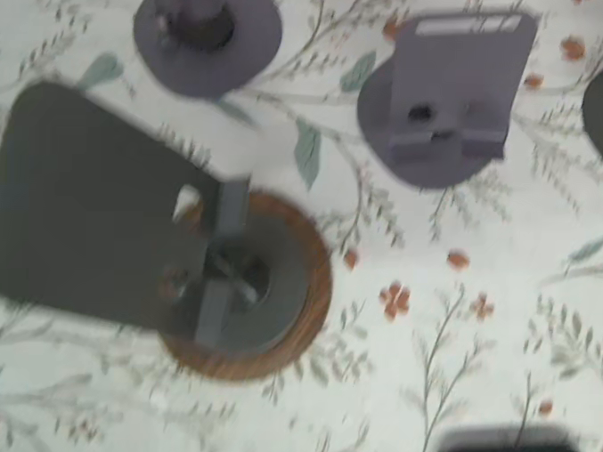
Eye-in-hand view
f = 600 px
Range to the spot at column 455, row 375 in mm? Roughly 298 mm from the viewpoint.
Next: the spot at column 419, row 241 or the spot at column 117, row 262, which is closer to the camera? The closer one is the spot at column 117, row 262.
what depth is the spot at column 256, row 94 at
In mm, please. It's about 351 mm away.
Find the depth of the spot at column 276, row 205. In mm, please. Somewhere near 327 mm.
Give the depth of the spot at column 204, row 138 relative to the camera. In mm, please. It's about 348 mm away.
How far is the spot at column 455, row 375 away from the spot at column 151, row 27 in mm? About 255 mm apart.
